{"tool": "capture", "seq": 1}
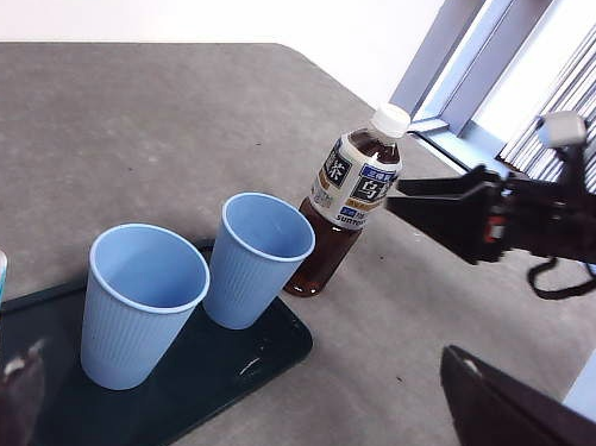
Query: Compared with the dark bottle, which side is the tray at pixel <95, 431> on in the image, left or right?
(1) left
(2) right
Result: (1) left
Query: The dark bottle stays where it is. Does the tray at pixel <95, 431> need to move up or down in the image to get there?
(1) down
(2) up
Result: (2) up
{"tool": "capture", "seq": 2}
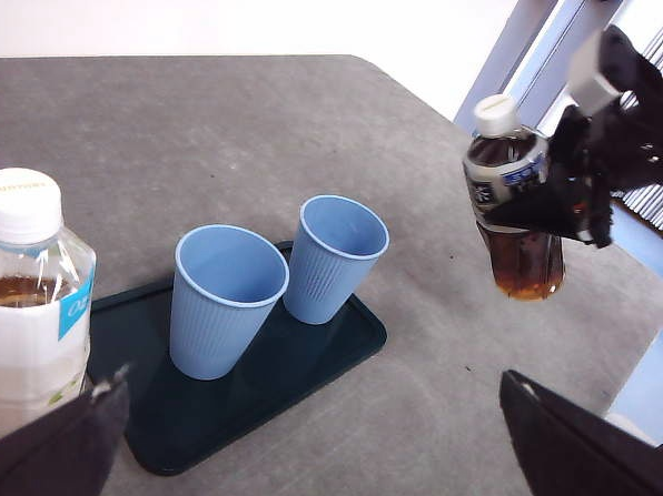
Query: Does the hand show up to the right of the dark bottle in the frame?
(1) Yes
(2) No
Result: (2) No
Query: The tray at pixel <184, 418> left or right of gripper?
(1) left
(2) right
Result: (1) left
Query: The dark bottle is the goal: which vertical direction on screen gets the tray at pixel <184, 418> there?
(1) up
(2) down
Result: (1) up
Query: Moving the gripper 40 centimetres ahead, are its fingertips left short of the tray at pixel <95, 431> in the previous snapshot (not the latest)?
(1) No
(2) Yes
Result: (1) No
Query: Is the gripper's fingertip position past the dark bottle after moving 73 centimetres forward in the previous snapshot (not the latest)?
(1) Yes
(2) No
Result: (1) Yes
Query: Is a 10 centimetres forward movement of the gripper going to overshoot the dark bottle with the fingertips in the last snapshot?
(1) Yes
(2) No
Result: (2) No
